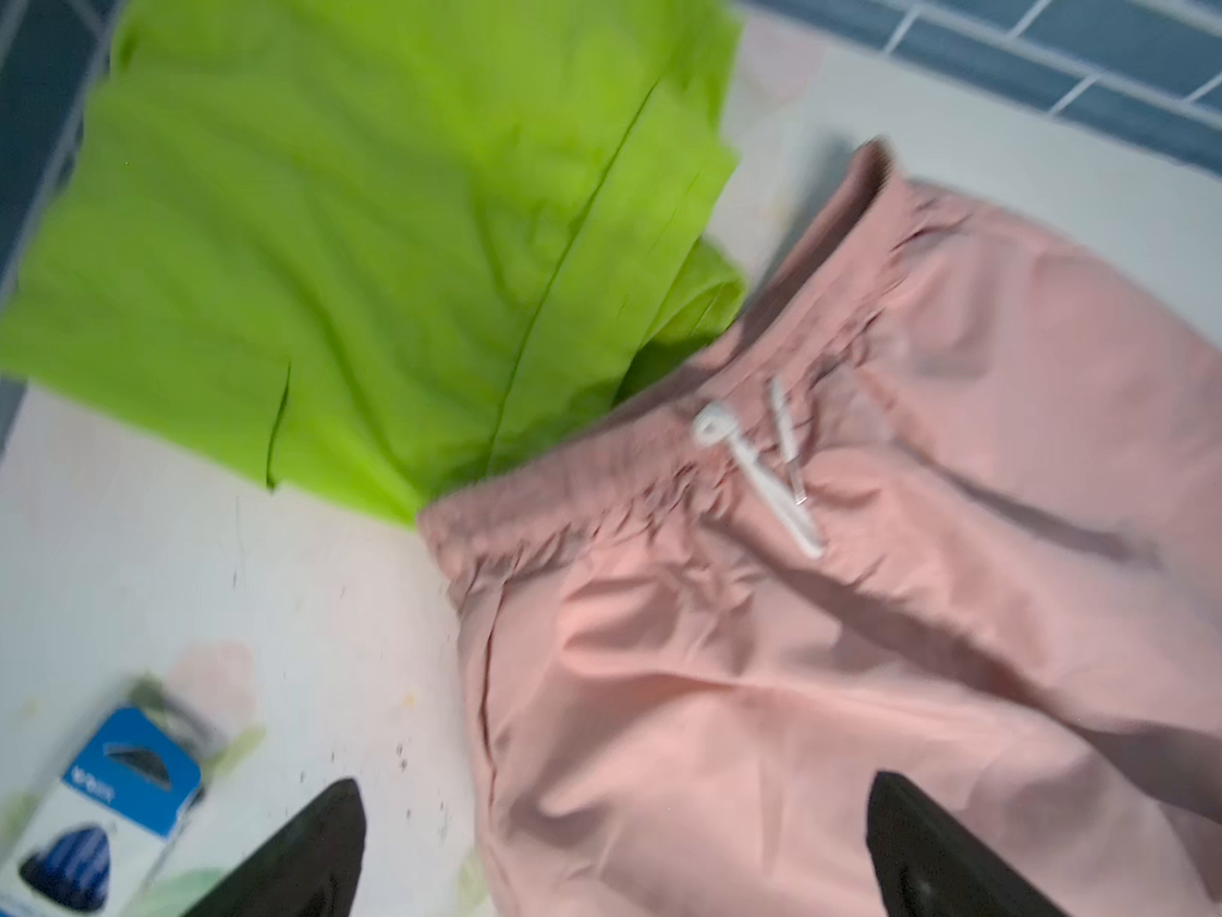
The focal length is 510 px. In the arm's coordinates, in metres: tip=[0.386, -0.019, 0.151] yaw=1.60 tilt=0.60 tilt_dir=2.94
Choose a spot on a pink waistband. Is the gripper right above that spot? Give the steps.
Pink waistband: at (829, 284)
Spot straight below the gripper: (562, 664)
Offset right in the image ~ 0.135 m
Offset up in the image ~ 0.170 m
Image right, in the arm's axes = (cos(yaw), sin(yaw)) = (cos(1.60), sin(1.60)) = (-0.029, 1.000)
Image up, in the arm's axes = (-sin(yaw), cos(yaw)) = (-1.000, -0.029)
Move = offset right * image right + offset up * image up = 0.135 * (-0.029, 1.000) + 0.170 * (-1.000, -0.029) = (-0.174, 0.130) m
New position = tip + move = (0.386, -0.019) + (-0.174, 0.130) = (0.212, 0.111) m
Distance to move = sqrt((-0.174)**2 + 0.130**2) = 0.217 m
Lined up (within 0.02 m)? 0.217 >= 0.02, so no
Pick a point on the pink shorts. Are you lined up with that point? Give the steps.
Pink shorts: at (1068, 628)
Spot straight below the gripper: (562, 664)
Offset right in the image ~ 0.252 m
Offset up in the image ~ 0.009 m
Image right, in the arm's axes = (cos(yaw), sin(yaw)) = (cos(1.60), sin(1.60)) = (-0.029, 1.000)
Image up, in the arm's axes = (-sin(yaw), cos(yaw)) = (-1.000, -0.029)
Move = offset right * image right + offset up * image up = 0.252 * (-0.029, 1.000) + 0.009 * (-1.000, -0.029) = (-0.016, 0.252) m
New position = tip + move = (0.386, -0.019) + (-0.016, 0.252) = (0.370, 0.233) m
Distance to move = sqrt((-0.016)**2 + 0.252**2) = 0.253 m
Lined up (within 0.02 m)? 0.253 >= 0.02, so no
